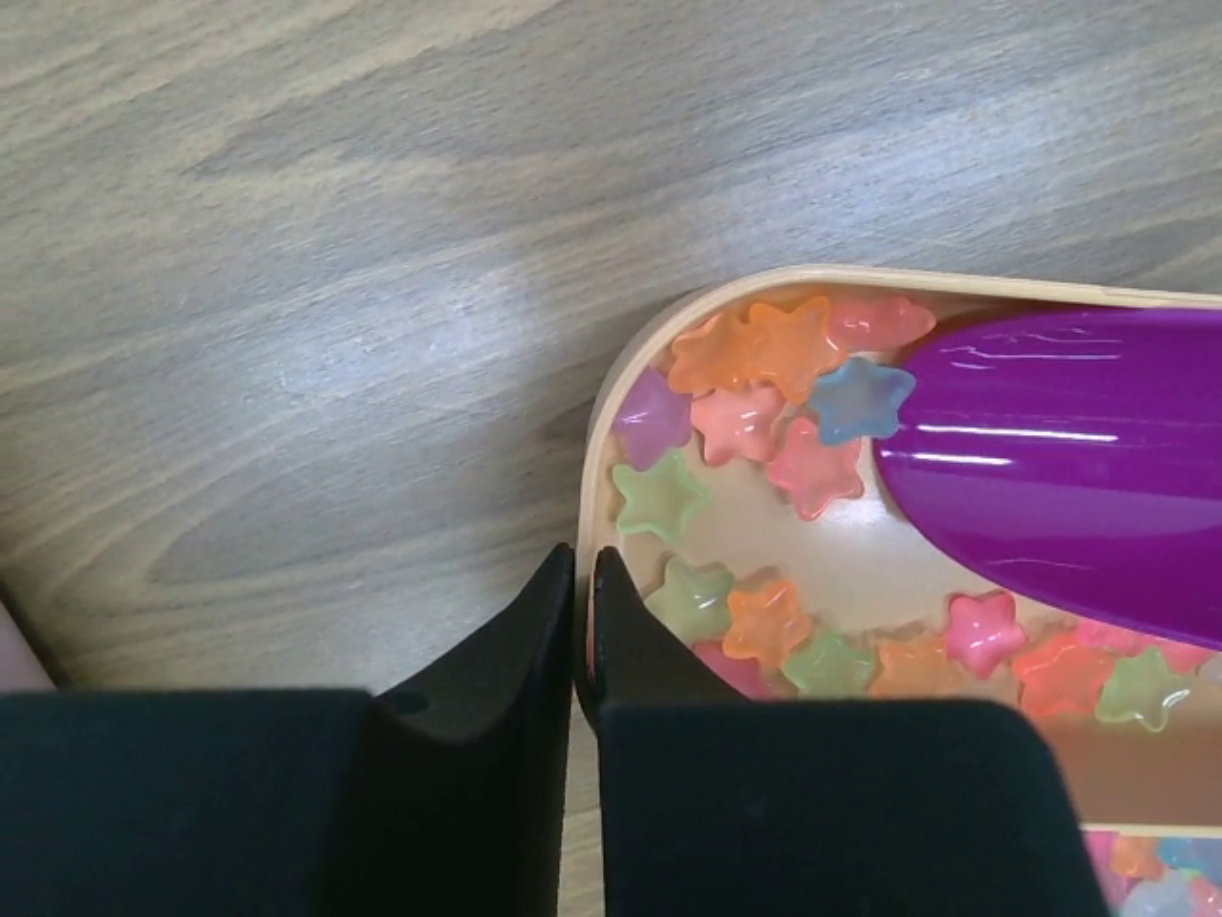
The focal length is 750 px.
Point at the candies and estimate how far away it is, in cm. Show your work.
Location: (762, 411)
Opposite edges: (694, 426), (778, 423)
Apparent size = √((778 - 694)² + (426 - 423)²) = 84 px
True size ≈ 1.8 cm
Depth = focal length · true size / apparent size = 750 · 1.8 / 84 = 16.1 cm
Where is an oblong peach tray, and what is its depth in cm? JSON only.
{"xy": [802, 283], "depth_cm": 15.1}
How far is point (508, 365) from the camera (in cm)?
16.1
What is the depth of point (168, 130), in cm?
14.7
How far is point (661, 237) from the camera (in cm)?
15.7
